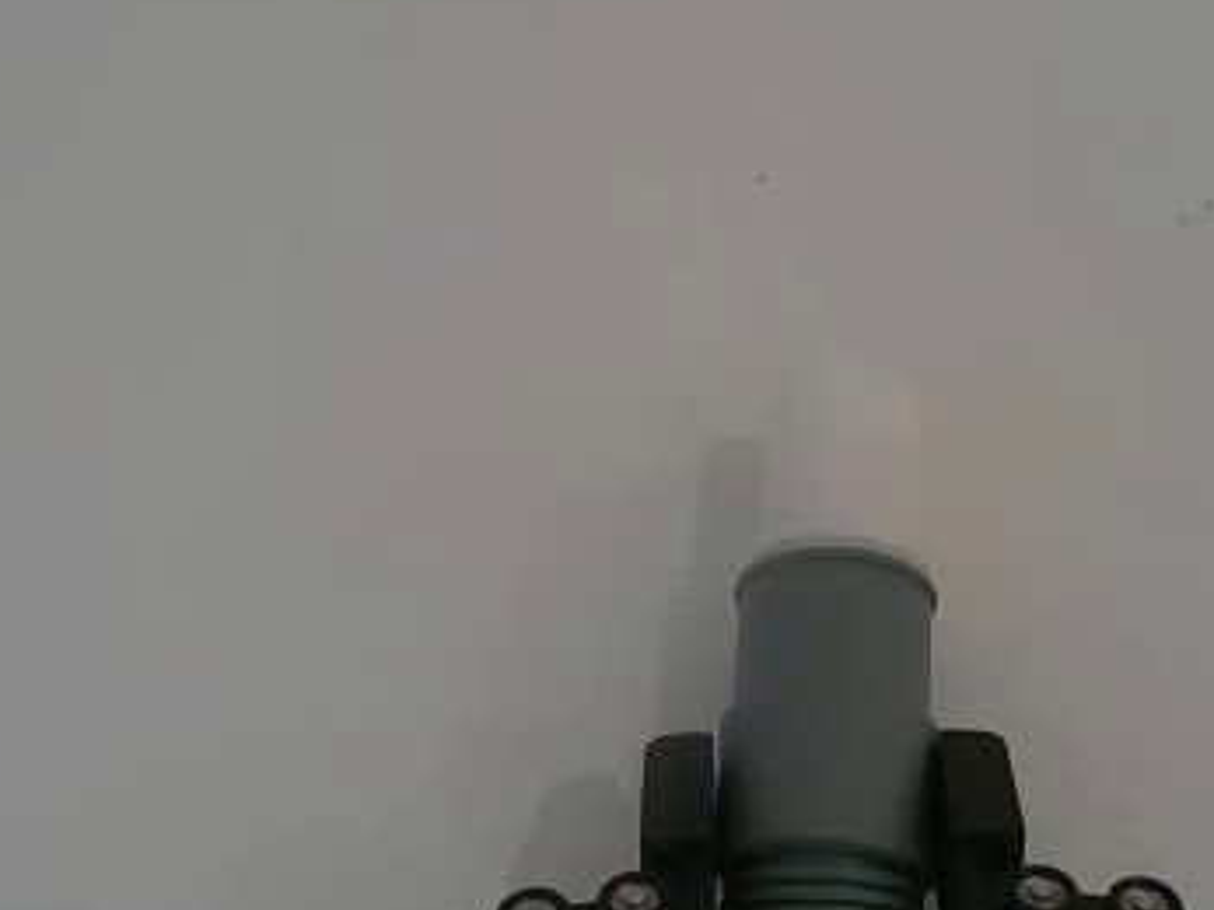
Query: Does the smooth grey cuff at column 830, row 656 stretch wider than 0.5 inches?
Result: Yes
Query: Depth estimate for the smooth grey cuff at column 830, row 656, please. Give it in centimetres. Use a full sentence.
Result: Looking through the camera, the smooth grey cuff at column 830, row 656 is about 16.8 centimetres away.
